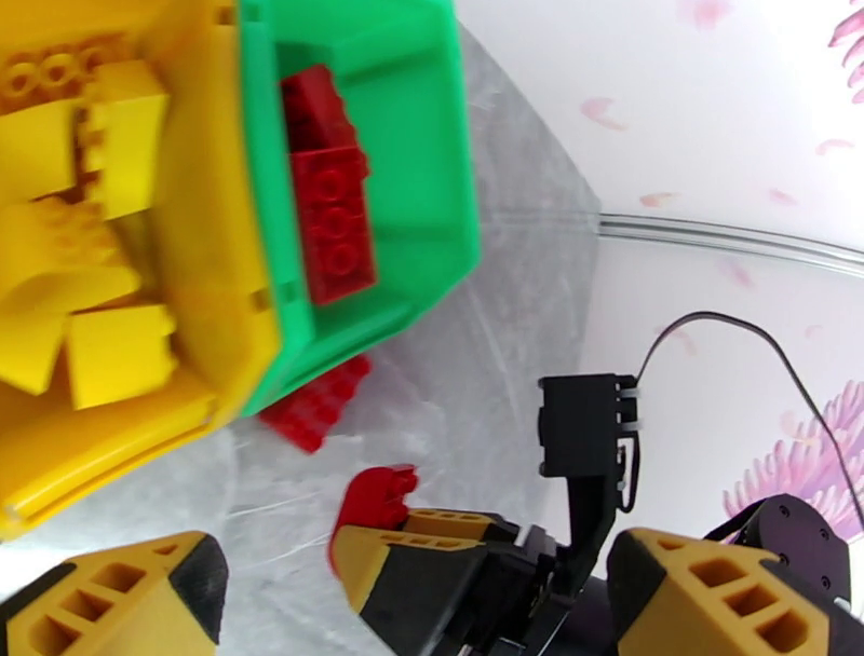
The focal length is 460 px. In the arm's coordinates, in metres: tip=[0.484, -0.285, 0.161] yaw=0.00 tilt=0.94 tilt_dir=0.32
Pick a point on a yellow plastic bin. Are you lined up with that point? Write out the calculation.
Yellow plastic bin: at (61, 452)
Spot straight below the gripper: (194, 426)
Offset right in the picture ≈ -0.056 m
Offset up in the picture ≈ 0.004 m
Picture right, in the arm's axes = (cos(yaw), sin(yaw)) = (cos(0.00), sin(0.00)) = (1.000, 0.000)
Picture up, in the arm's axes = (-sin(yaw), cos(yaw)) = (0.000, 1.000)
Move = offset right × picture right + offset up × picture up = -0.056 × (1.000, 0.000) + 0.004 × (0.000, 1.000) = (-0.056, 0.004) m
New position = tip + move = (0.484, -0.285) + (-0.056, 0.004) = (0.428, -0.281) m
Length of the move = √((-0.056)² + 0.004²) = 0.056 m
Lined up (within 0.02 m)? 0.056 ≥ 0.02, so no
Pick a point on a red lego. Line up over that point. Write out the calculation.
Red lego: at (307, 413)
Spot straight below the gripper: (194, 426)
Offset right in the picture ≈ 0.071 m
Offset up in the picture ≈ -0.021 m (as if seen from straight overhead; perspective puts the point's pixel above the landing spot)
Picture right, in the arm's axes = (cos(yaw), sin(yaw)) = (cos(0.00), sin(0.00)) = (1.000, 0.000)
Picture up, in the arm's axes = (-sin(yaw), cos(yaw)) = (0.000, 1.000)
Move = offset right × picture right + offset up × picture up = 0.071 × (1.000, 0.000) + (-0.021) × (0.000, 1.000) = (0.071, -0.021) m
New position = tip + move = (0.484, -0.285) + (0.071, -0.021) = (0.555, -0.306) m
Length of the move = √(0.071² + (-0.021)²) = 0.074 m
Lined up before the move (within 0.02 m)? 0.074 ≥ 0.02, so no
